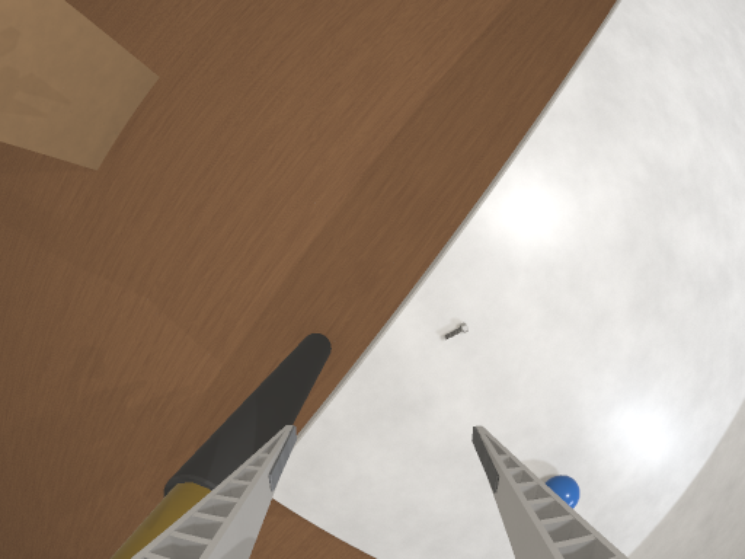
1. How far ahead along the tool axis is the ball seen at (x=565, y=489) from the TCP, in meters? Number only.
0.15
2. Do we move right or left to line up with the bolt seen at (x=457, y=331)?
right
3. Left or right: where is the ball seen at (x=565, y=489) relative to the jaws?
right
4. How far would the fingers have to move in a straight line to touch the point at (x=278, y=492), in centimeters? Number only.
27
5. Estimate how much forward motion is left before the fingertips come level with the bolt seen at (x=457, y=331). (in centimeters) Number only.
18
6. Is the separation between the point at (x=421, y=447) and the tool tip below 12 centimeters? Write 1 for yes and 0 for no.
0
